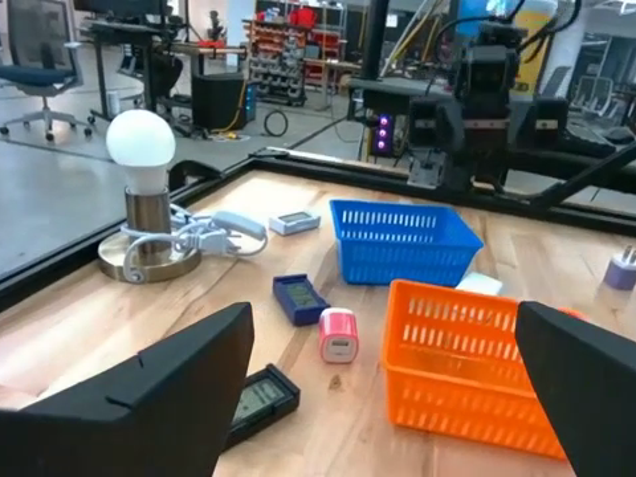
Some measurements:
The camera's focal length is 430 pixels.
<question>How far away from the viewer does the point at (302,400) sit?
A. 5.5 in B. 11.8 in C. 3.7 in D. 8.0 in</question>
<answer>B</answer>
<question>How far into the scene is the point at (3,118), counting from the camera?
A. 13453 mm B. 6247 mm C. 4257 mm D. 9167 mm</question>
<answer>C</answer>
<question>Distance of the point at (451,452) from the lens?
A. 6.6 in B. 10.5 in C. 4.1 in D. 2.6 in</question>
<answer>B</answer>
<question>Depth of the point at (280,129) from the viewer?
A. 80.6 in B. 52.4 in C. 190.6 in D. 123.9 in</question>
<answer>C</answer>
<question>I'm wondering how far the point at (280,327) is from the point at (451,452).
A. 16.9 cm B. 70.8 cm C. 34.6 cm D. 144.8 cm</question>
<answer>A</answer>
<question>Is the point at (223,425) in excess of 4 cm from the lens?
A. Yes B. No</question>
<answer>A</answer>
